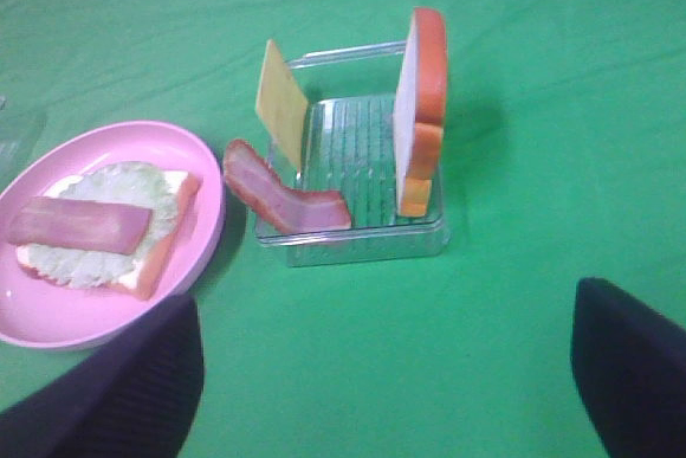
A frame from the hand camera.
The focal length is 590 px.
The bread slice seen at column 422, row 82 doesn't move. Which way, right or left, does the plate seen at column 41, row 314 need to travel in the image to reach it?
Answer:
Right
Quick one: in the image, is the plate seen at column 41, row 314 down or up from the bread slice?
Answer:
Down
